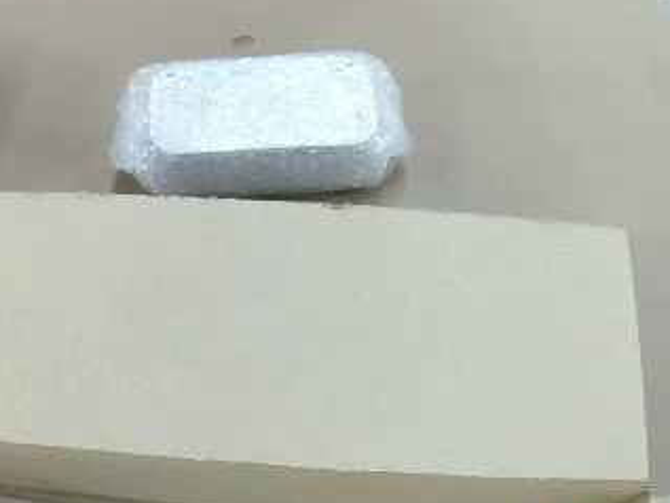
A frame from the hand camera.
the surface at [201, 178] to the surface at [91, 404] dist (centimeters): 19
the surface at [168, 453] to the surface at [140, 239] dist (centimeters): 10
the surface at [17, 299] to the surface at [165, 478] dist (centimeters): 10
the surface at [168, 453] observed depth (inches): 12
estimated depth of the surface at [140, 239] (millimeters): 334
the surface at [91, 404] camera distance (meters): 0.30
